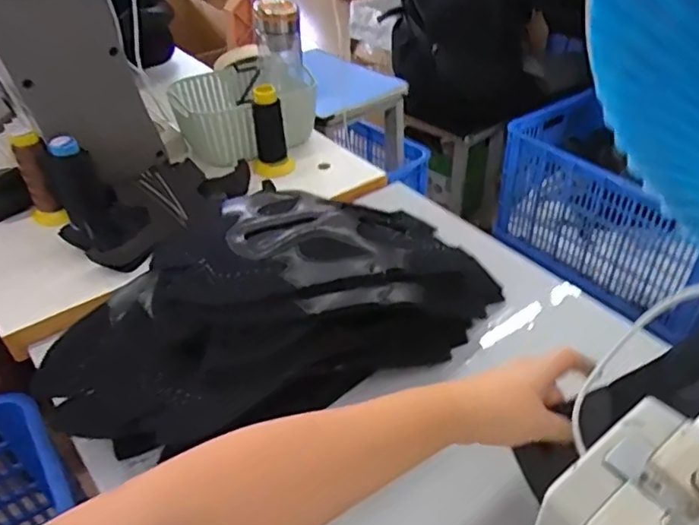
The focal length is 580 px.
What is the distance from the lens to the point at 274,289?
53.8 cm

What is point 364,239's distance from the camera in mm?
602

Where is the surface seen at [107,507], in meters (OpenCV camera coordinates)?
(-0.128, 0.131, 0.310)

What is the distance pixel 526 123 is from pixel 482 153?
0.514 metres

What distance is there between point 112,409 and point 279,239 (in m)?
0.219

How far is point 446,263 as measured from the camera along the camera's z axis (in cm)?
62.8

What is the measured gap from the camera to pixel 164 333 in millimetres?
537

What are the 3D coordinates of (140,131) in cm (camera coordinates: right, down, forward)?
(-32.6, -20.3, 95.5)

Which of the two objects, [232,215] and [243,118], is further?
[243,118]

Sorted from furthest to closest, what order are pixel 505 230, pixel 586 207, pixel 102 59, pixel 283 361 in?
pixel 505 230
pixel 586 207
pixel 102 59
pixel 283 361

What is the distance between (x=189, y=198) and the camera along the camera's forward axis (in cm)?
81.4

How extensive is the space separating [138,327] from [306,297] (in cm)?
16.6

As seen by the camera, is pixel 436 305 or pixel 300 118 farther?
pixel 300 118

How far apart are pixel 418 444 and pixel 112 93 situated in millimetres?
722

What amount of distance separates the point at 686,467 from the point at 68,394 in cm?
51.0

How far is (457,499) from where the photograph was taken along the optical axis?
0.458m

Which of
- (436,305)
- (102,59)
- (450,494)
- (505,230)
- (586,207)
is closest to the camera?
(450,494)

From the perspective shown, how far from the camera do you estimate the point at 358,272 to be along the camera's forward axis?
1.824 ft

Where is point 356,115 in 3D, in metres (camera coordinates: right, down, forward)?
(0.017, -0.294, 1.186)

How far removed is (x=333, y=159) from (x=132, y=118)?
1.020ft

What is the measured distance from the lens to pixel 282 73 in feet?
3.224

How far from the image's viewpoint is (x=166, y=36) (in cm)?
128.2

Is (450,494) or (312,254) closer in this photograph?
(450,494)
